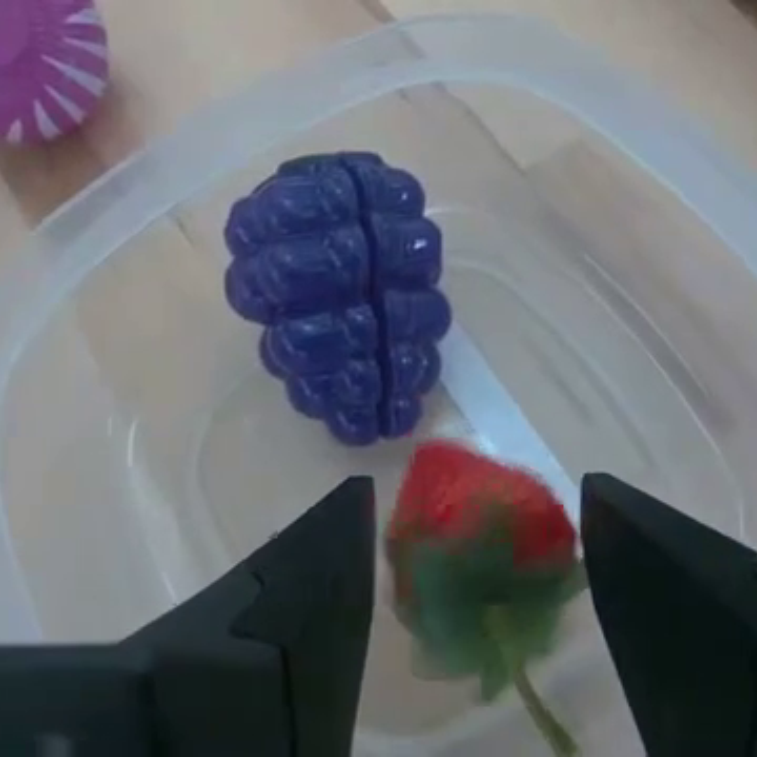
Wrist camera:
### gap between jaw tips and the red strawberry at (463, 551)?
0.4 inches

